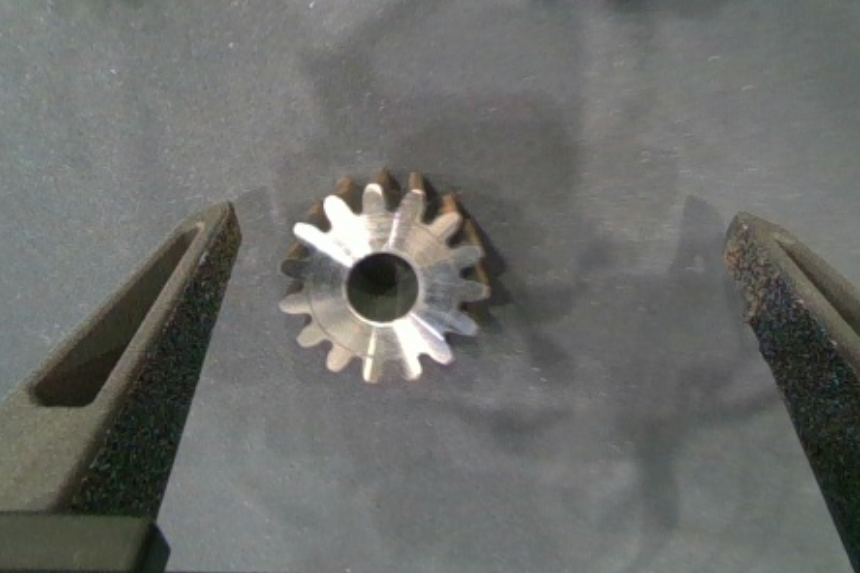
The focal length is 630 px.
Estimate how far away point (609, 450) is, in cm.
16.8
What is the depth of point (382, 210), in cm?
12.5
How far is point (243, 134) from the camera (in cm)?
14.3
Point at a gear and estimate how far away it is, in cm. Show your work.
Pixel: (380, 262)
Endpoints: (331, 345), (452, 198)
Apparent span = sqrt((452 - 331)^2 + (345 - 198)^2) = 190 px
True span: about 3.9 cm
Depth = focal length * true span / apparent span = 630 * 3.9 / 190 = 12.9 cm
